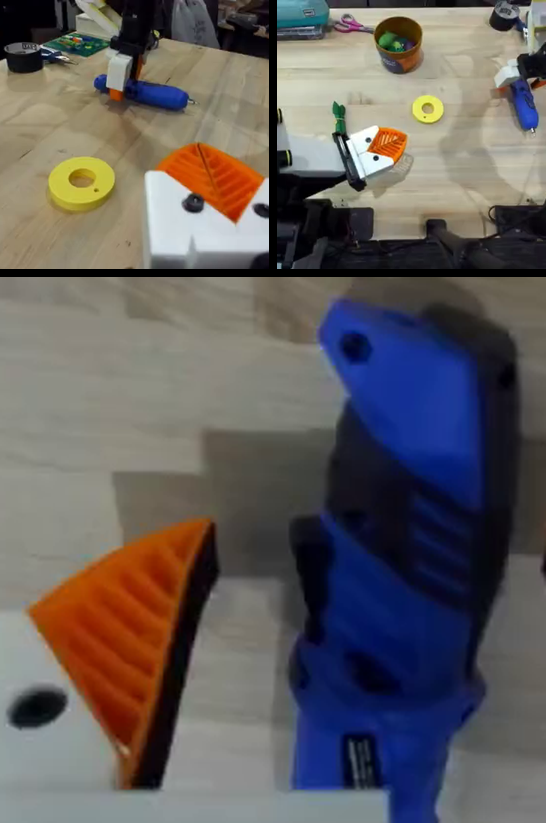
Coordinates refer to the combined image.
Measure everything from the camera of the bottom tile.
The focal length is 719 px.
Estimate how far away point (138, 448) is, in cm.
20.2
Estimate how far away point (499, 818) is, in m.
0.269
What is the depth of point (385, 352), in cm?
15.8
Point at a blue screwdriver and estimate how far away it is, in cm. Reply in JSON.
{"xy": [399, 570], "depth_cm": 17.6}
